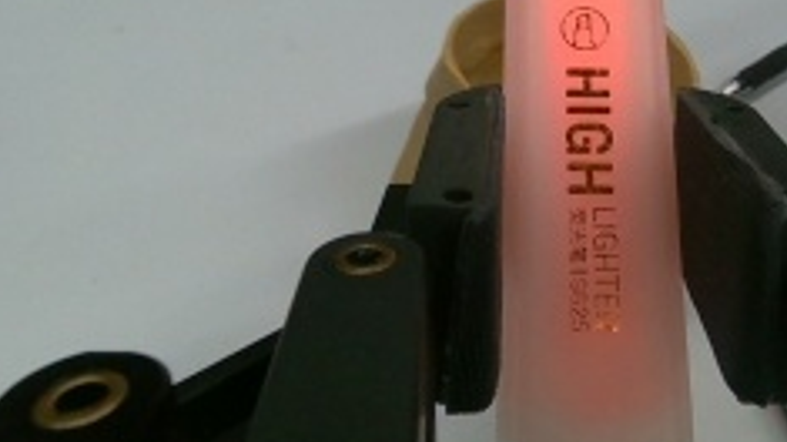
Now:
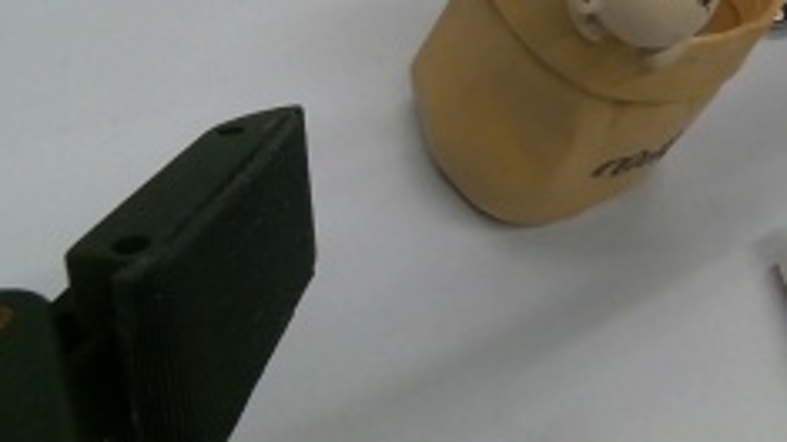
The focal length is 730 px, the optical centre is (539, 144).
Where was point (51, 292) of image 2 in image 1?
hidden
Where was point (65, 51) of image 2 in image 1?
[91, 210]
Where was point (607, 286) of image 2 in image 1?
hidden
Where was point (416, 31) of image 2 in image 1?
[395, 150]
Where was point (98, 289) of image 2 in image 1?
on the gripper
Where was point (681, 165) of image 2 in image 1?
hidden
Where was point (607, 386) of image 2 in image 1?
out of view
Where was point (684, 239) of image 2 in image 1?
hidden
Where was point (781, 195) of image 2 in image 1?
hidden
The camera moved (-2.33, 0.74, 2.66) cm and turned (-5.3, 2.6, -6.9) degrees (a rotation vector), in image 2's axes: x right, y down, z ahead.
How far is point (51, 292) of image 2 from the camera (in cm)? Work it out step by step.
Same point in image 1: hidden, so can't triangulate
Estimated depth ~ 16.1 cm
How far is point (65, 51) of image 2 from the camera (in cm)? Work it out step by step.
Same point in image 1: (91, 210)
Lens distortion: small
Without the rotation = (91, 210) rotated by (5.3, -2.6, 6.9) degrees = (44, 86)
Shift in y = 86 - 51 = 35 px
Pixels from centre = 86 - 144 = -58 px
Depth = (focal length * move down - pixels from centre * move ahead) / shift = (730 * 0.74 - (-58) * 2.66) / 35 = (540.2 - (-154.28)) / 35 = 694.48 / 35 = 19.8 cm
